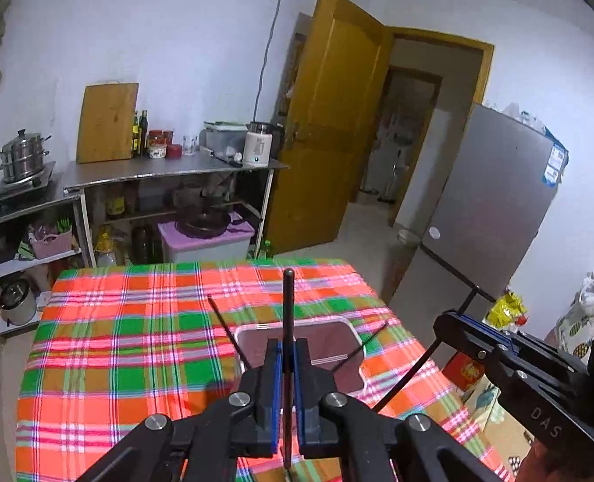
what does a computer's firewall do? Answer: blocks unwanted network traffic
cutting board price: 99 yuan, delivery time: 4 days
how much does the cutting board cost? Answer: the cutting board costs 99 yuan.
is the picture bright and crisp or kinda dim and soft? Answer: kinda dim and a bit soft
What's the z-distance of the spot at <89, 365> from the camera, in inches? No need to be exact. Answer: 11
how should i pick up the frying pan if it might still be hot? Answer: by the handle, with a mitt
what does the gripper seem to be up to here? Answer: it seems to be handling thin dark sticks over a bin on the table.
I need the actual distance from the spot at <226, 150> to the grey fridge @ <490, 233>, not the on-screen one. [inches] No need to be exact. Answer: 57
I'm trying to figure out if the grey fridge @ <490, 233> or the plaid tablecloth @ <116, 364> is closer to the camera. Which? Answer: plaid tablecloth
